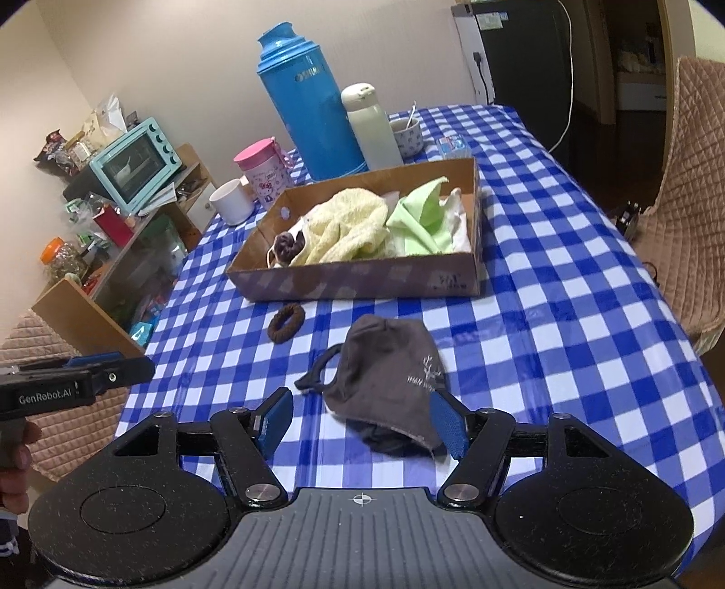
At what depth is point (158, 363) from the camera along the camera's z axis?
19.71 inches

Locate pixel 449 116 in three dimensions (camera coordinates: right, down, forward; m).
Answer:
(0.224, -0.506, 0.742)

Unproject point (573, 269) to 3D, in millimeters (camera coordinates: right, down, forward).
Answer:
(245, -51, 335)

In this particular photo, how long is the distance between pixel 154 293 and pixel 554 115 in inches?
62.53

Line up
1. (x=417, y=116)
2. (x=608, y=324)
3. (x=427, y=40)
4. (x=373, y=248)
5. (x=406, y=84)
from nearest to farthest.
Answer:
(x=608, y=324)
(x=373, y=248)
(x=417, y=116)
(x=427, y=40)
(x=406, y=84)

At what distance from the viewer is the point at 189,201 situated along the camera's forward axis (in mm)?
1265

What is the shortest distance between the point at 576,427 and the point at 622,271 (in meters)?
0.34

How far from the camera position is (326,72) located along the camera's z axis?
50.1 centimetres

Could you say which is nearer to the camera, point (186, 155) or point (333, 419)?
point (333, 419)

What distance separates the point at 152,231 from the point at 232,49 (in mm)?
817

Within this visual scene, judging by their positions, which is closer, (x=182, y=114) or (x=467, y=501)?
(x=467, y=501)

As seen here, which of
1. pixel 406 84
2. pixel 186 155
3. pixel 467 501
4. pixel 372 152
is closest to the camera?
pixel 467 501

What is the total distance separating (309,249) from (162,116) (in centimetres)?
134.3

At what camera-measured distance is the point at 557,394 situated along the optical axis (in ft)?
0.85

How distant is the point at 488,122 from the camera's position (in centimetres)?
65.6

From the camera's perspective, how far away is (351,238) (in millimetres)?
396

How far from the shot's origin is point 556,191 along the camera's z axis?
42.7 cm

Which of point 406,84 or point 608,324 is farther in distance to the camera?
point 406,84

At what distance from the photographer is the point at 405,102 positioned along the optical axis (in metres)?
1.14

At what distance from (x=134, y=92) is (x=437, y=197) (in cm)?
152.7

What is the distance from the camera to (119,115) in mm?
1027

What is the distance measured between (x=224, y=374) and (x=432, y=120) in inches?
29.42

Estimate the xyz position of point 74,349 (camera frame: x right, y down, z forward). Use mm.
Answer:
(-938, 117, 802)
